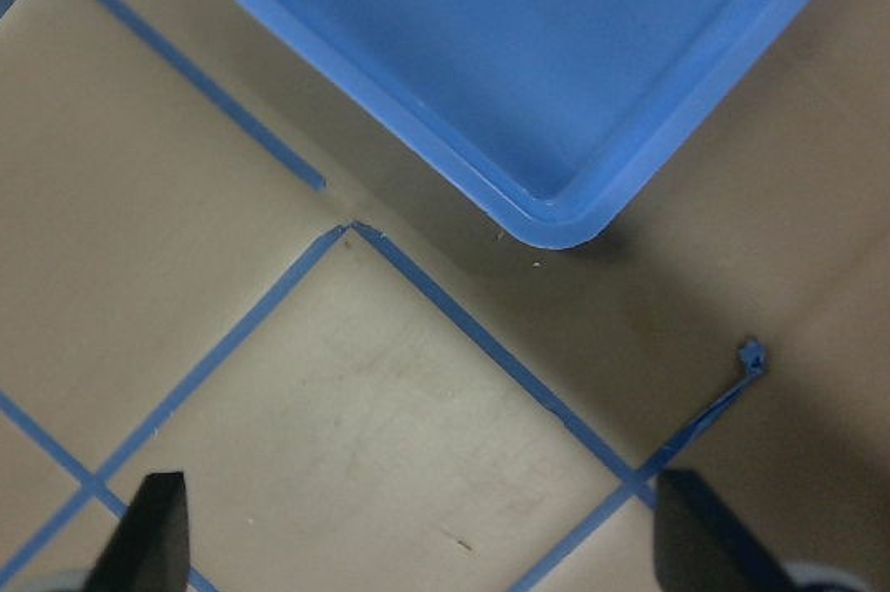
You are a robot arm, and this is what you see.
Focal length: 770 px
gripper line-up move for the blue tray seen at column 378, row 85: left: 1 centimetre, then up: 9 centimetres
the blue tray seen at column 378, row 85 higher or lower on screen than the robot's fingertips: higher
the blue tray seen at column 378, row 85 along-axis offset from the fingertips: 24 centimetres
